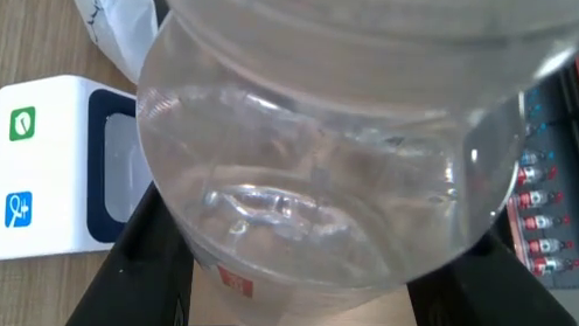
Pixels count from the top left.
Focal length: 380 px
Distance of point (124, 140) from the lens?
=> I'd estimate 8.5 in.
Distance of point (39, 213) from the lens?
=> I'd estimate 7.0 in.
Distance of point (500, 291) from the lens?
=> I'd estimate 3.2 in.
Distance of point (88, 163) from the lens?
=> I'd estimate 7.4 in.
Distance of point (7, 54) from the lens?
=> I'd estimate 8.2 in.
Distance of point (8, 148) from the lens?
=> I'd estimate 7.3 in.
